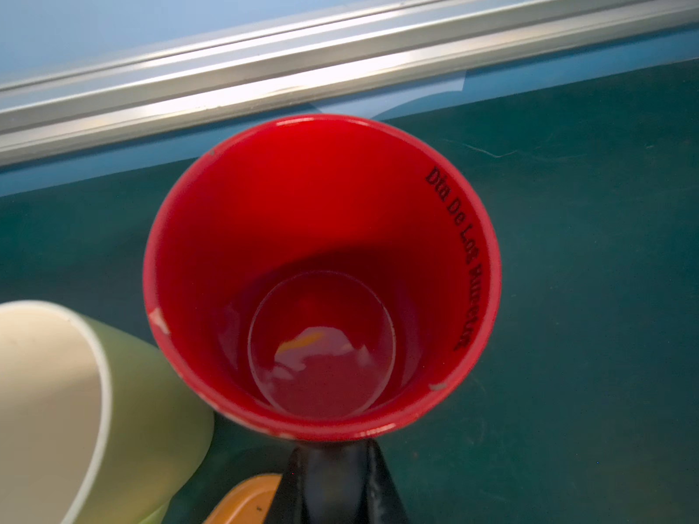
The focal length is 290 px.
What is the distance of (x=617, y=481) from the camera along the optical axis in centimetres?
16.0

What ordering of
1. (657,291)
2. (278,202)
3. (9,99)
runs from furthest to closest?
1. (657,291)
2. (9,99)
3. (278,202)

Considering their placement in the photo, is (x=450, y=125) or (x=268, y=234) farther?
(x=450, y=125)

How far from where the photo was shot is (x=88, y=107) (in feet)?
0.55

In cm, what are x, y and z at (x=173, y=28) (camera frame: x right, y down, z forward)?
(-10.7, -13.1, 18.2)

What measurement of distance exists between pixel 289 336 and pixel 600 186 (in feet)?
0.84

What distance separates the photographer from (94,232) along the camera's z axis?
0.22 meters

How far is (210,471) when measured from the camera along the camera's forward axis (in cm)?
15.7

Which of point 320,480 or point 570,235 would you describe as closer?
point 320,480

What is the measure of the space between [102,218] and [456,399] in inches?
11.59

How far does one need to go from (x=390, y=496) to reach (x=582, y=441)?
0.17 metres

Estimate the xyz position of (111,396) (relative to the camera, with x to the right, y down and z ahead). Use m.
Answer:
(-0.070, 0.037, 0.079)

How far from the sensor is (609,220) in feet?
0.75

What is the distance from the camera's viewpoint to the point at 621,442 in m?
0.17

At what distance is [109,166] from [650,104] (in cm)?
45.8

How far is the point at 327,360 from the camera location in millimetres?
123

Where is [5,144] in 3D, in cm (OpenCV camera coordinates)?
(-20.2, -6.5, 16.4)

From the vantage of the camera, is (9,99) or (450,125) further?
(450,125)

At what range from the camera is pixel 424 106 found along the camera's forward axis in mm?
274

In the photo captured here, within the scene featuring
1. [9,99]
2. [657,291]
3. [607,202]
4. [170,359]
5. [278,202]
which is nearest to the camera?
[170,359]

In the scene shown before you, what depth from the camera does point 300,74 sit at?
0.19 metres

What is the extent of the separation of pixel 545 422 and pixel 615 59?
0.955 feet
